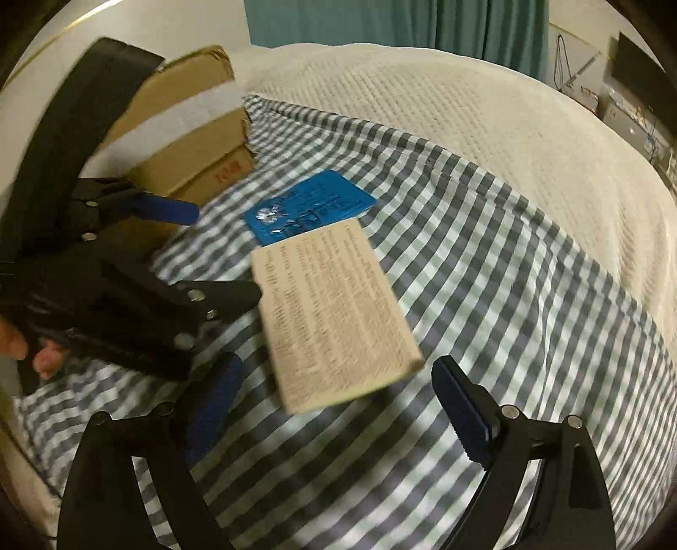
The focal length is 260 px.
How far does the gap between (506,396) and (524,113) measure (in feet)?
1.033

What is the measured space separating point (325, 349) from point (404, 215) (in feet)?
0.418

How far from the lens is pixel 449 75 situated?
0.245 m

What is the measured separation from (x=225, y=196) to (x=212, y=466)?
0.746 ft

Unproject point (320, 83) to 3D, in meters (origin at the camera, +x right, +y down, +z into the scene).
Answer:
(-0.026, -0.305, 0.313)

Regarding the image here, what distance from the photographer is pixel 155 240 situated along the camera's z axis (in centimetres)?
20.3

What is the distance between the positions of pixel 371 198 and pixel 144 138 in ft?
0.622

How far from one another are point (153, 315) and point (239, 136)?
20.0 cm

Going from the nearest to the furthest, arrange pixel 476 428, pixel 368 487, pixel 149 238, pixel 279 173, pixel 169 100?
pixel 476 428
pixel 368 487
pixel 169 100
pixel 149 238
pixel 279 173

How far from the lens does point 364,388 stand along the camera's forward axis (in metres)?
0.115

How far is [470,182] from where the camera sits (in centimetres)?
19.3

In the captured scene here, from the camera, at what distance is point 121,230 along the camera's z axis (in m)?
0.164

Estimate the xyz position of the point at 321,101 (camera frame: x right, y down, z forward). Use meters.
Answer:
(-0.023, -0.251, 0.297)

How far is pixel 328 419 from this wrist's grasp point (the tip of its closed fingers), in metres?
0.040

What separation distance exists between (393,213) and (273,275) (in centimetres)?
10.8

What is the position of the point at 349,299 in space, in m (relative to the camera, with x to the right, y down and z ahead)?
(0.006, 0.009, 0.136)

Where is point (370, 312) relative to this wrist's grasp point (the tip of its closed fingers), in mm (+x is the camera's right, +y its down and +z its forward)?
(16, -21, 2)

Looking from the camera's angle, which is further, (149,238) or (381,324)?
(149,238)

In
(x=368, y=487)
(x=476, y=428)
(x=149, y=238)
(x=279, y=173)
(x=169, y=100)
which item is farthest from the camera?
(x=279, y=173)

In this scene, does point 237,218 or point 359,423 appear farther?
point 237,218

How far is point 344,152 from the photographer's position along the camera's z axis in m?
0.250

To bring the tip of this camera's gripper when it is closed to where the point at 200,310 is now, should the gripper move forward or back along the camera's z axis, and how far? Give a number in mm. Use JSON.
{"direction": "back", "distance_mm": 36}

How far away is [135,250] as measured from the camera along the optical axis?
0.617ft

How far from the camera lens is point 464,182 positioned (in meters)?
0.195

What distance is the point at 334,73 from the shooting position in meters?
0.310

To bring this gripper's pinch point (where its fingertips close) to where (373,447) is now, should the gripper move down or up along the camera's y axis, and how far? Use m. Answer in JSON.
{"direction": "down", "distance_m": 0.052}

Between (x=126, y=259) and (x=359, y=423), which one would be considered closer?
(x=126, y=259)
